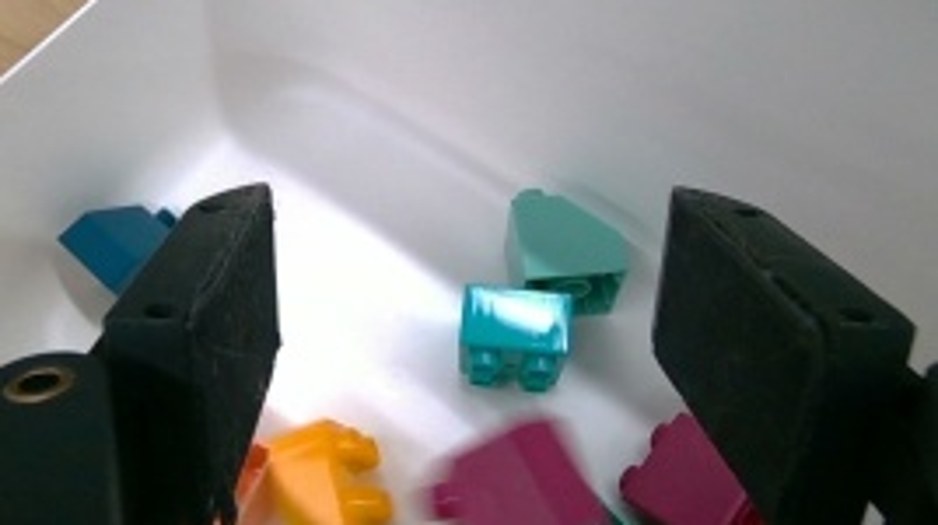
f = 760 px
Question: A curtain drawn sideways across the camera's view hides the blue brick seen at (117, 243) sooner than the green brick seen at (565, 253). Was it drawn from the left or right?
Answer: Left.

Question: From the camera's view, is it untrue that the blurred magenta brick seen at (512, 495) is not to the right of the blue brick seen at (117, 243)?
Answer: Yes.

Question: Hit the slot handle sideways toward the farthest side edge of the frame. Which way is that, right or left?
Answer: Right.

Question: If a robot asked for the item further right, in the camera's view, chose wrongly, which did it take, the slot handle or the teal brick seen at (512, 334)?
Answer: The slot handle.

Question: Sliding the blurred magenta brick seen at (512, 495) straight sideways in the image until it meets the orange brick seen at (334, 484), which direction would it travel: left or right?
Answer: Left.

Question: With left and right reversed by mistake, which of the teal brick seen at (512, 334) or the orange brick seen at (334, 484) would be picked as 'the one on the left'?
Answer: The teal brick.

